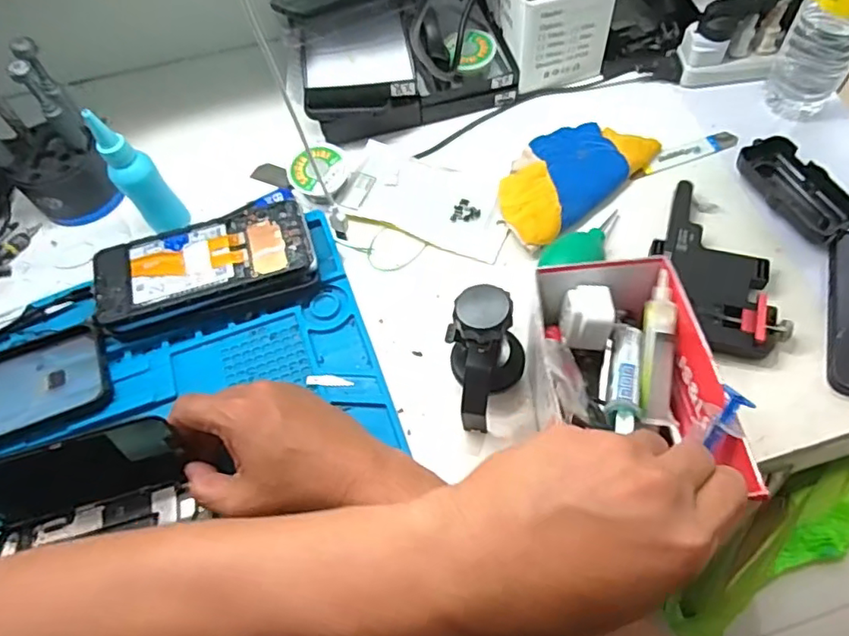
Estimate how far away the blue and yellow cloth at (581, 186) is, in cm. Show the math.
Edges: (525, 245), (656, 139)
Actual span ≈ 15.4 cm
Span in the image = √((656 − 525)² + (245 − 139)²) = 169 px
Focal length ≈ 580 px
Depth = focal length × actual span ÷ span in the image = 580 × 15.4 ÷ 169 = 52.9 cm
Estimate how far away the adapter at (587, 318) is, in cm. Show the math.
Edges: (587, 284), (587, 350)
Actual span ≈ 4.5 cm
Span in the image = 350 − 284 = 66 px
Depth = focal length × actual span ÷ span in the image = 580 × 4.5 ÷ 66 = 39.5 cm
